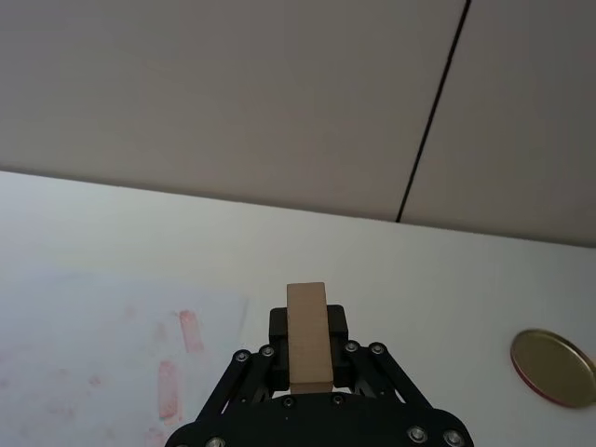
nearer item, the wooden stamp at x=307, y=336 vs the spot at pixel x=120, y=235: the wooden stamp at x=307, y=336
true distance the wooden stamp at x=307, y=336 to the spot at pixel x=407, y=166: 28.5cm
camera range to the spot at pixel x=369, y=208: 43.2cm
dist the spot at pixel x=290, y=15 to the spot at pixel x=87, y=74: 21.5cm
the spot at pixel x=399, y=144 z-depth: 37.5cm
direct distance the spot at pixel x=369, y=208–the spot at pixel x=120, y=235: 27.5cm
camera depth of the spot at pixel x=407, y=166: 39.0cm
